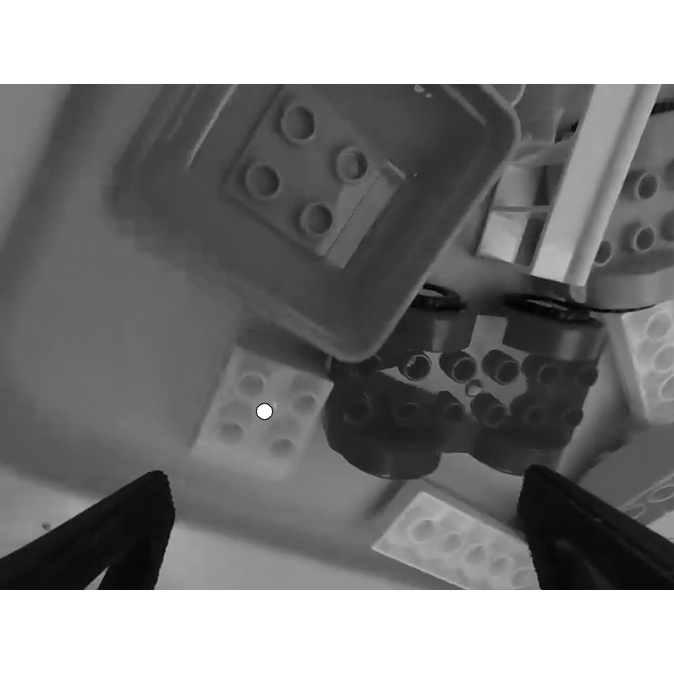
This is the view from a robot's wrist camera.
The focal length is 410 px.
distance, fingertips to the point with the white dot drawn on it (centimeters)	5
